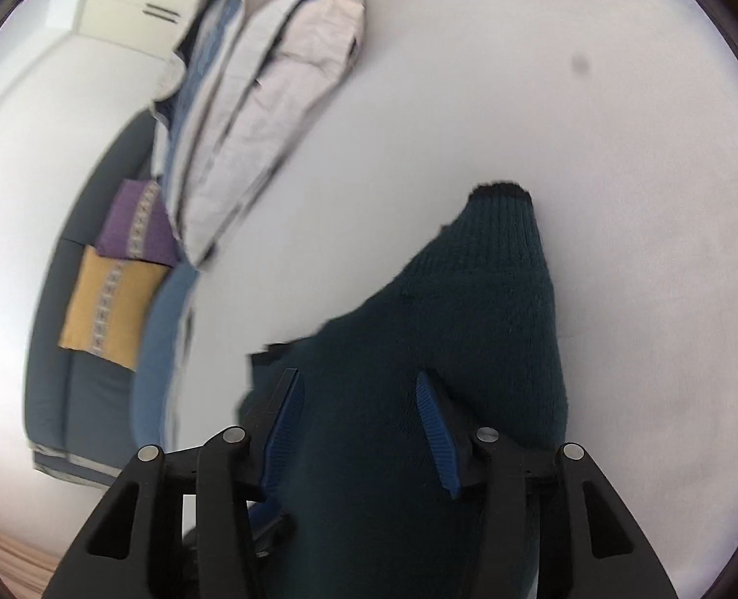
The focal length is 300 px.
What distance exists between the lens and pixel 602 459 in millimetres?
61

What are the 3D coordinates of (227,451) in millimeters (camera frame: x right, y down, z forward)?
(-37, 39, 65)

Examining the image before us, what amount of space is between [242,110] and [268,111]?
0.050m

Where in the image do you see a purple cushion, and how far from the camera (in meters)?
[134, 227], 0.997 meters

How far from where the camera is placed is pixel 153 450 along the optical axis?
6.0 centimetres

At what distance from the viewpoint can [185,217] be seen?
579mm

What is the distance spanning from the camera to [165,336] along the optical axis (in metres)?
0.769

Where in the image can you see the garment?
[490, 305]

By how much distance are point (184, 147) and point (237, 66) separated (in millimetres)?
226

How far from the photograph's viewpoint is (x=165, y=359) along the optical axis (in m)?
0.754

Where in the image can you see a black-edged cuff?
(502, 190)

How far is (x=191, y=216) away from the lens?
56.9 cm

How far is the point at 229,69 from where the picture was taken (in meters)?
0.343

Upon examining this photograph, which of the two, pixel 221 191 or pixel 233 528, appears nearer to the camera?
pixel 233 528

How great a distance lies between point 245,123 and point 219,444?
0.516 m

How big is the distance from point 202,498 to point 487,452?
6.9 cm

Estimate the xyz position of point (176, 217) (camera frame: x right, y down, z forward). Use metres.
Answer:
(-0.469, -0.203, 0.602)

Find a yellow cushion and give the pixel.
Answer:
(109, 308)

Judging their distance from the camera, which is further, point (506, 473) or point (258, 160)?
point (258, 160)

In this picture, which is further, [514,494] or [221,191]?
[221,191]

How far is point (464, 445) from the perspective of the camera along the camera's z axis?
7.0cm
